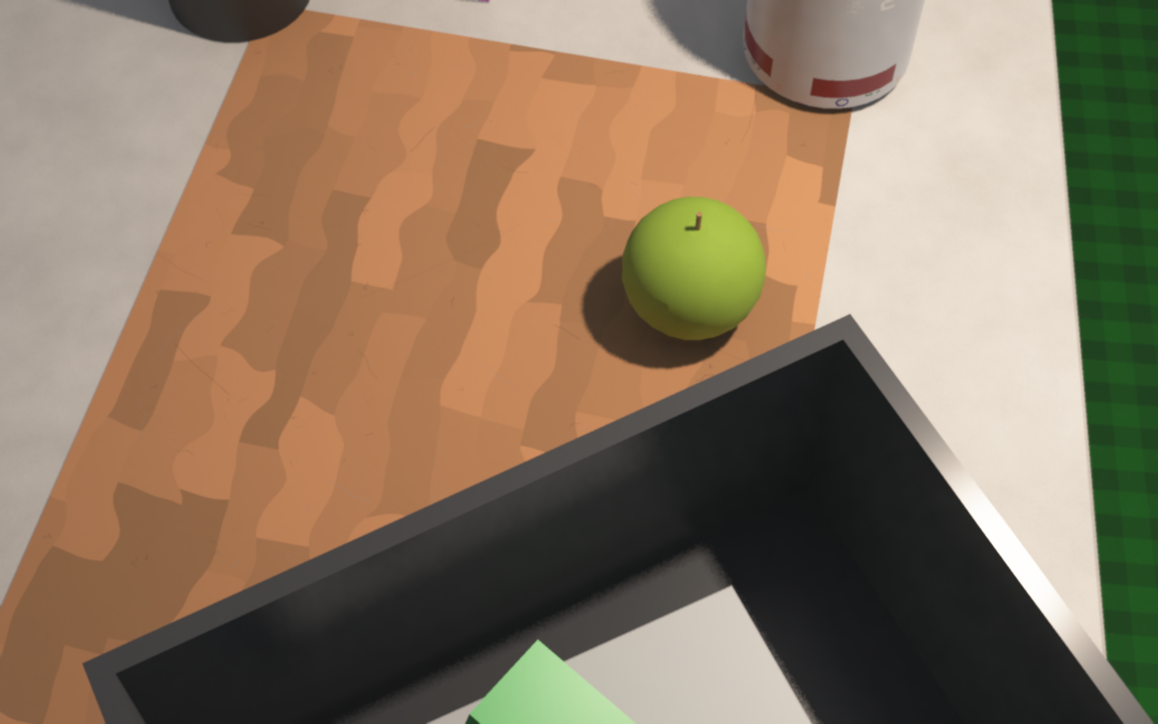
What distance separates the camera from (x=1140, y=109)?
1.82m

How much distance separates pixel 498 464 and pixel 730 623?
0.13 metres

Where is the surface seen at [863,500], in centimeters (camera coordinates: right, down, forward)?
(11.3, 5.5, 66.1)

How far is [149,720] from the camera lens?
58.3 cm

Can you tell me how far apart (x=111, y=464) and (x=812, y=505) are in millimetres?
305

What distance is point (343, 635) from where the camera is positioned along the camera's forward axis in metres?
0.60

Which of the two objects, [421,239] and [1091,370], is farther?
[1091,370]

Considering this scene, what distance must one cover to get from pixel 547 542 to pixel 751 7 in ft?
1.05

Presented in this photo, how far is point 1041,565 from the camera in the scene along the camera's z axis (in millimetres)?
699

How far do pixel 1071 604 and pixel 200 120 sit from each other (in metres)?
0.47

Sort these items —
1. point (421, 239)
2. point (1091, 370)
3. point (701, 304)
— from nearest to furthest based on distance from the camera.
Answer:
point (701, 304)
point (421, 239)
point (1091, 370)

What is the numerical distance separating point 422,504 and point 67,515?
15.2cm

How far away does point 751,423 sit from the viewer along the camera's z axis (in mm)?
634

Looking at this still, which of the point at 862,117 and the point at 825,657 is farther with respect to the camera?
the point at 862,117

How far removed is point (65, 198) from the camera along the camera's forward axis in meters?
0.80

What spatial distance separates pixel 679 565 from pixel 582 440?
0.408ft

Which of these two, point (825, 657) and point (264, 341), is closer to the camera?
point (825, 657)

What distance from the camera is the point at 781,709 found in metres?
0.63

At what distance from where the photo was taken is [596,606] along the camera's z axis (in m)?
0.68

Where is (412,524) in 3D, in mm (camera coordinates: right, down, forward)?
(-57, 56, 574)

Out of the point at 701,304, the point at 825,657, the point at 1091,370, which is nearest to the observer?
the point at 825,657

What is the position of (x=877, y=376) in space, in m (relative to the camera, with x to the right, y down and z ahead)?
(0.109, 0.005, 0.607)

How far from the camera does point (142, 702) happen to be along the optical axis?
57.0 centimetres
